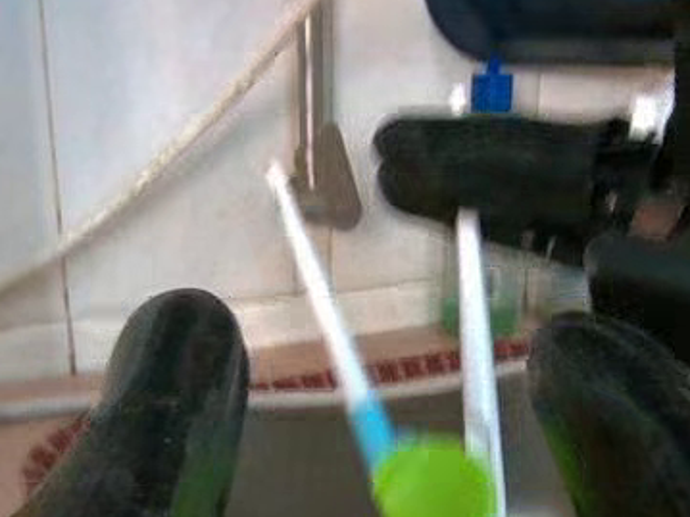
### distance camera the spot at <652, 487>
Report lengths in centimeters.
about 7.1 centimeters

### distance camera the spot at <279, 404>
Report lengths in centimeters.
about 48.6 centimeters

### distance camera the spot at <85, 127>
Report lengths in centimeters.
about 49.5 centimeters

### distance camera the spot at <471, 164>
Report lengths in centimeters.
about 19.8 centimeters

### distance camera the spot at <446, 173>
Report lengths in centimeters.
about 20.2 centimeters

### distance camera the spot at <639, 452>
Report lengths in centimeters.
about 7.5 centimeters

